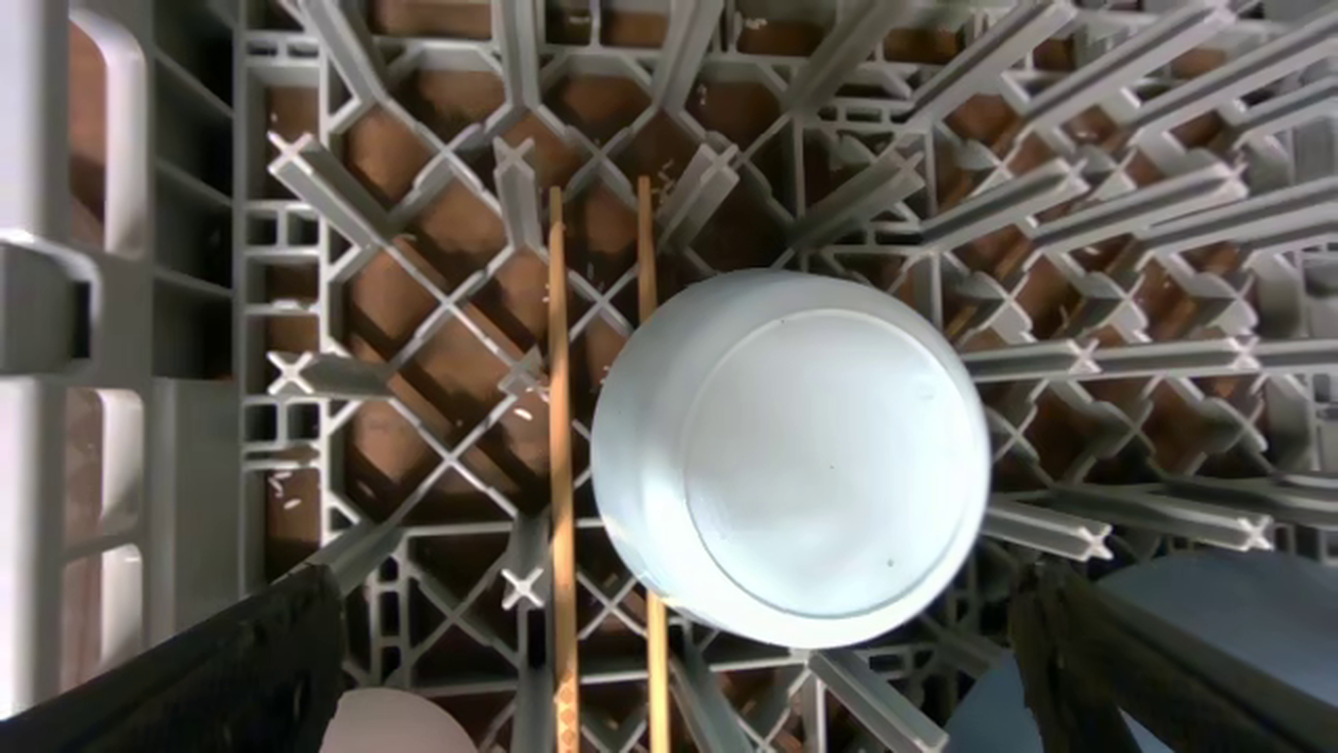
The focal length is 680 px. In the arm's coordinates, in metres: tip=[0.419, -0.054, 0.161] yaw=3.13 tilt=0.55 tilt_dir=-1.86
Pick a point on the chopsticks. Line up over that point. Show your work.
Chopsticks: pixel (559, 421)
Going straight down, the gripper lands at: (602, 525)
Gap right in the image ≈ -0.013 m
Gap up in the image ≈ 0.033 m
Image right, in the arm's axes = (cos(yaw), sin(yaw)) = (cos(3.13), sin(3.13)) = (-1.000, 0.012)
Image up, in the arm's axes = (-sin(yaw), cos(yaw)) = (-0.012, -1.000)
Move = gap right · image right + gap up · image up = -0.013 · (-1.000, 0.012) + 0.033 · (-0.012, -1.000) = (0.013, -0.033) m
New position = tip + move = (0.419, -0.054) + (0.013, -0.033) = (0.432, -0.087) m
Length of the move = √(0.013² + (-0.033)²) = 0.035 m
Lined up before the move (within 0.02 m)? 0.035 ≥ 0.02, so no
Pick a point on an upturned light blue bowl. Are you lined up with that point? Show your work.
Upturned light blue bowl: pixel (793, 459)
Going straight down, the gripper lands at: (602, 525)
Gap right in the image ≈ 0.046 m
Gap up in the image ≈ 0.022 m
Image right, in the arm's axes = (cos(yaw), sin(yaw)) = (cos(3.13), sin(3.13)) = (-1.000, 0.012)
Image up, in the arm's axes = (-sin(yaw), cos(yaw)) = (-0.012, -1.000)
Move = gap right · image right + gap up · image up = 0.046 · (-1.000, 0.012) + 0.022 · (-0.012, -1.000) = (-0.046, -0.021) m
New position = tip + move = (0.419, -0.054) + (-0.046, -0.021) = (0.373, -0.075) m
Length of the move = √((-0.046)² + (-0.021)²) = 0.051 m
Lined up (within 0.02 m)? 0.051 ≥ 0.02, so no
